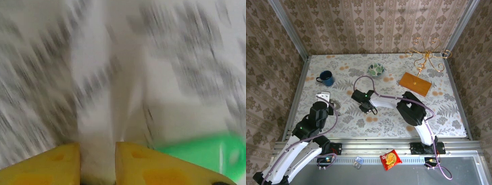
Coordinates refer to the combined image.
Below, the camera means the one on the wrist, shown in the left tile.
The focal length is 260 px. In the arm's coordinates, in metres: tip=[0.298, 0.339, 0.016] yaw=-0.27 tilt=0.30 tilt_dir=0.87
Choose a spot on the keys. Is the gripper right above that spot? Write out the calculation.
Keys: pixel (208, 152)
Spot straight below the gripper: (98, 153)
Error right in the picture ~ 0.043 m
Error up in the picture ~ -0.004 m
Picture right, in the arm's axes = (cos(yaw), sin(yaw)) = (cos(-0.27), sin(-0.27)) = (0.964, -0.267)
Picture up, in the arm's axes = (-sin(yaw), cos(yaw)) = (0.267, 0.964)
Move = error right * picture right + error up * picture up = 0.043 * (0.964, -0.267) + (-0.004) * (0.267, 0.964) = (0.040, -0.015) m
New position = tip + move = (0.298, 0.339) + (0.040, -0.015) = (0.338, 0.324) m
Distance to move = sqrt(0.040**2 + (-0.015)**2) = 0.043 m
Lined up (within 0.02 m)? 0.043 >= 0.02, so no
